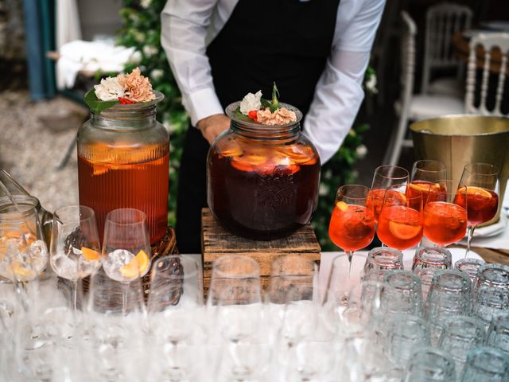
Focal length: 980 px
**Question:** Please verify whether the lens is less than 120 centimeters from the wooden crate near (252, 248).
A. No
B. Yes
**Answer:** A

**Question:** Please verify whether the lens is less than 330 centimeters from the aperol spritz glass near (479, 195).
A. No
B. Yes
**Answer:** B

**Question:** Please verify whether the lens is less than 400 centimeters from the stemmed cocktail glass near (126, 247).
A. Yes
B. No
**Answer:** A

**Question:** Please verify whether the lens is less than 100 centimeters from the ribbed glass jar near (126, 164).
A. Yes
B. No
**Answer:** B

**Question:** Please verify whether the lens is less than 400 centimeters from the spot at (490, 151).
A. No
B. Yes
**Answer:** B

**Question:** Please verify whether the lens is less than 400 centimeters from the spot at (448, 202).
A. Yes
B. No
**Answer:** A

